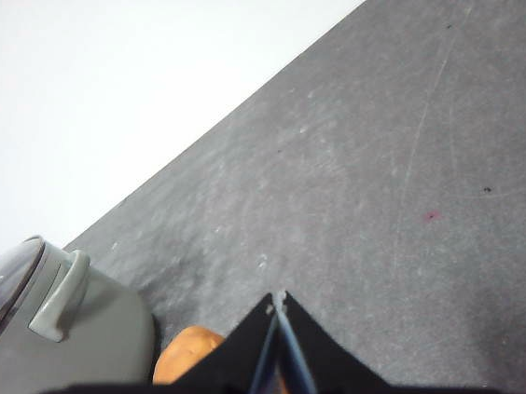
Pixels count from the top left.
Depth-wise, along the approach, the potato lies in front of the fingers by 4.0 inches.
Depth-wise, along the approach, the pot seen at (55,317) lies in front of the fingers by 5.4 inches.
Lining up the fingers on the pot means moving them 6.1 inches to the left and 3.8 inches down.
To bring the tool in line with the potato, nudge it left.
